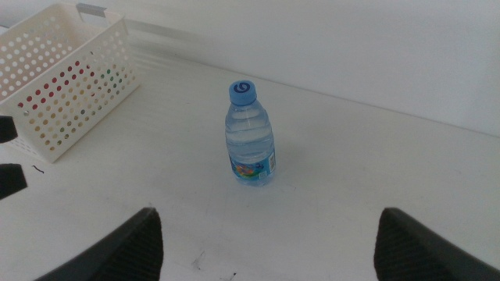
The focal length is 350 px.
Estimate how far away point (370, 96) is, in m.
0.612
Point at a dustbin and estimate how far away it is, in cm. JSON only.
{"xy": [62, 86], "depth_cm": 53.7}
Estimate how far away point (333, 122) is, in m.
0.604
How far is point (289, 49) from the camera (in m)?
0.629
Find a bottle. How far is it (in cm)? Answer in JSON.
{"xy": [250, 136], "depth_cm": 43.4}
